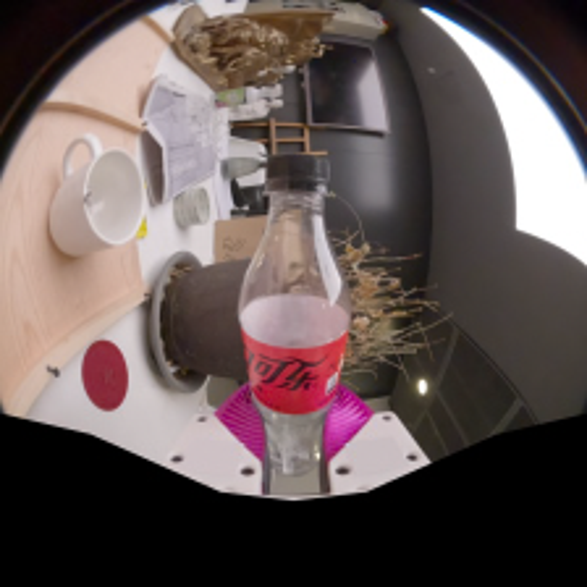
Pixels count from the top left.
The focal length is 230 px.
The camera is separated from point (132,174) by 0.16 m.
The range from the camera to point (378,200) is 2.26 m.
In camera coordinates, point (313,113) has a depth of 1.80 m.
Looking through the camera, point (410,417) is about 2.75 m away.
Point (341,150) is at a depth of 2.04 m.
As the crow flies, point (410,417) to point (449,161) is 3.48 m.
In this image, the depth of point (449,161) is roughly 1.70 m.
